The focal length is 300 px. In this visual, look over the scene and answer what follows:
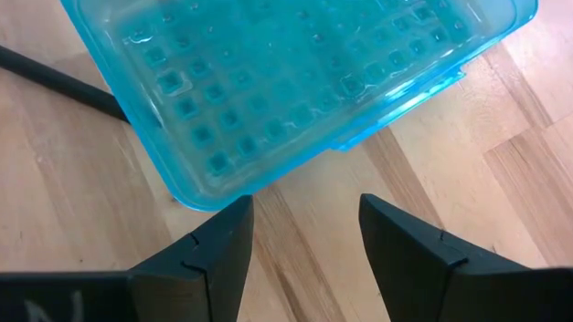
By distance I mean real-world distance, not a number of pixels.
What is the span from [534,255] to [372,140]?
0.367ft

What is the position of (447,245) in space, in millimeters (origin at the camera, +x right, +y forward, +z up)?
(37, 68, -19)

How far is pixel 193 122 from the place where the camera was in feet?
0.486

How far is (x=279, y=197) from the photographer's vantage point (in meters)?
0.156

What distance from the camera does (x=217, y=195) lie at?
142 mm

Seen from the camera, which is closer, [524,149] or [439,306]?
[439,306]

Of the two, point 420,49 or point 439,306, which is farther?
point 420,49

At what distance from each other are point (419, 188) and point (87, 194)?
0.568ft

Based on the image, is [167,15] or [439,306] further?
[167,15]

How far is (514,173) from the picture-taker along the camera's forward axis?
0.569 ft

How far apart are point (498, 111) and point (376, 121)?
8.3 centimetres

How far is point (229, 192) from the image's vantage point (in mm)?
143

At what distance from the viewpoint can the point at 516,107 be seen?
0.182m

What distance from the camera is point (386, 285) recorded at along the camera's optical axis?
86 millimetres

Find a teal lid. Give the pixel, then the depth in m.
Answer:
[296, 80], 0.161 m

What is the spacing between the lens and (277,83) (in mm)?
160

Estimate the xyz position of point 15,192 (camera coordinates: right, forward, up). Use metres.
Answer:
(-0.130, 0.141, -0.015)
